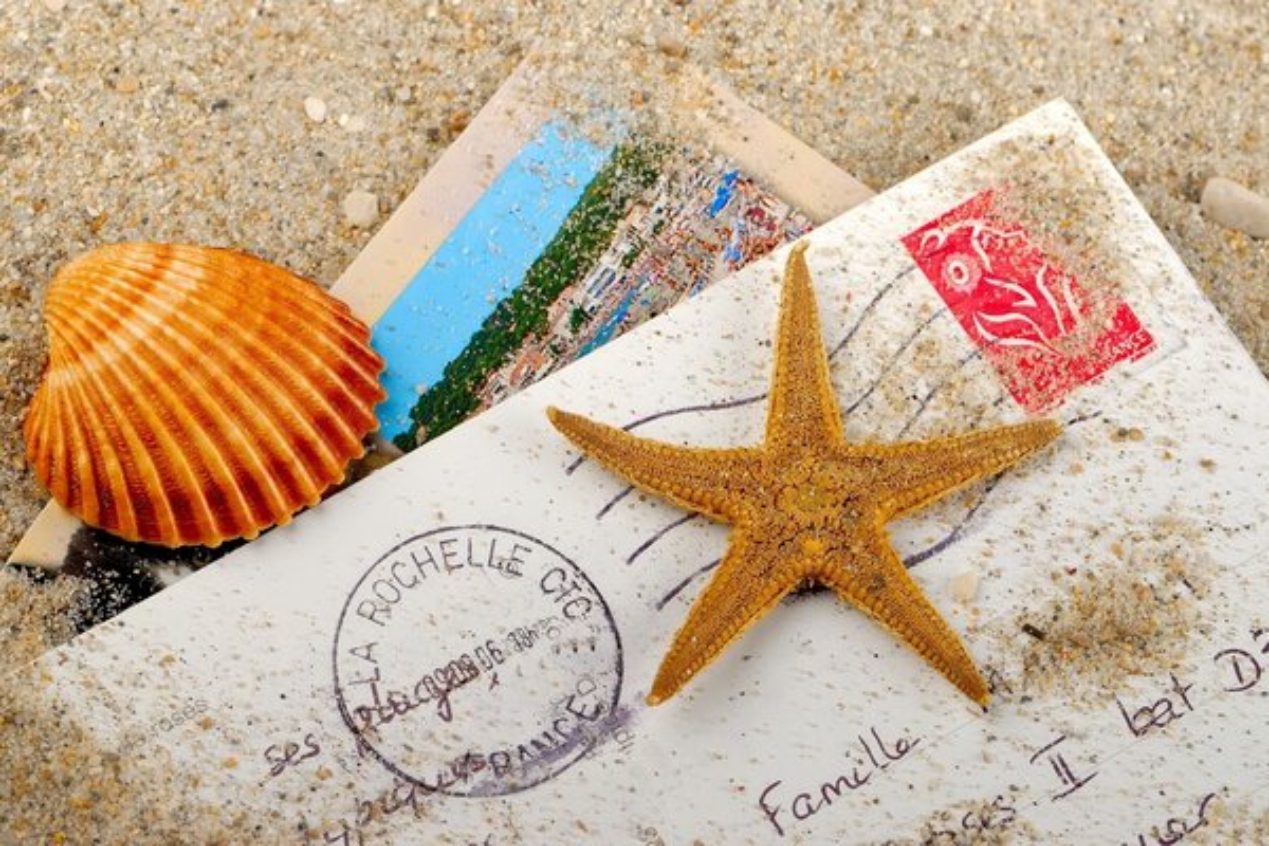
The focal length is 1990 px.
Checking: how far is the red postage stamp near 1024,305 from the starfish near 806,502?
~3.6cm
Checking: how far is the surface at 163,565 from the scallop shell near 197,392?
~2.2cm
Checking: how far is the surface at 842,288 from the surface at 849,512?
~2.8cm
